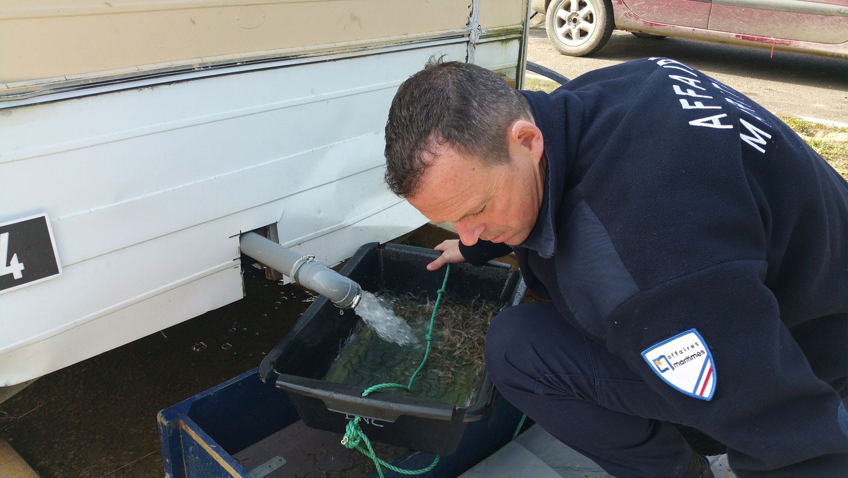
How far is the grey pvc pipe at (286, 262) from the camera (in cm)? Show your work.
Endpoints: (240, 236), (358, 300)
True span ≈ 43.1 cm
Span in the image = √((358 − 240)² + (300 − 236)²) = 134 px
Focal length ≈ 630 px
Depth = focal length × true span ÷ span in the image = 630 × 43.1 ÷ 134 = 202.6 cm
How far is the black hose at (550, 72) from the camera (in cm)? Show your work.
Endpoints: (526, 63), (568, 81)
True span ≈ 24.3 cm
Span in the image = √((568 − 526)² + (81 − 63)²) = 46 px
Depth = focal length × true span ÷ span in the image = 630 × 24.3 ÷ 46 = 332.8 cm
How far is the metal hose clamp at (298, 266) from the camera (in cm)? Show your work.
Endpoints: (313, 254), (294, 281)
True span ≈ 10.7 cm
Span in the image = √((313 − 294)² + (281 − 254)²) = 33 px
Depth = focal length × true span ÷ span in the image = 630 × 10.7 ÷ 33 = 204.3 cm
